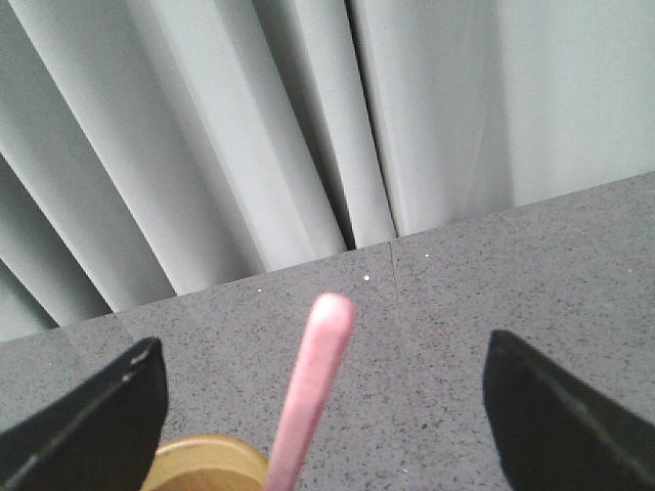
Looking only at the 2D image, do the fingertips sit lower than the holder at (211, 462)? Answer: no
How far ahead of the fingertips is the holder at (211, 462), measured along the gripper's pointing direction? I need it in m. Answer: 0.040
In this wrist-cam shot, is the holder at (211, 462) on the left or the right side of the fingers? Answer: left
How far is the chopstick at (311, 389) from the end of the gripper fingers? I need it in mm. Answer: 30
